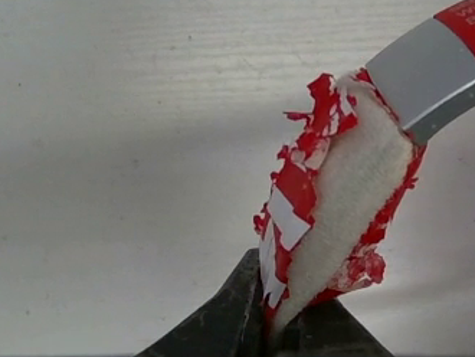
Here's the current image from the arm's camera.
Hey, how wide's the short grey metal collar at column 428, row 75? around 14 mm
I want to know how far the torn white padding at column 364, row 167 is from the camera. around 86 mm
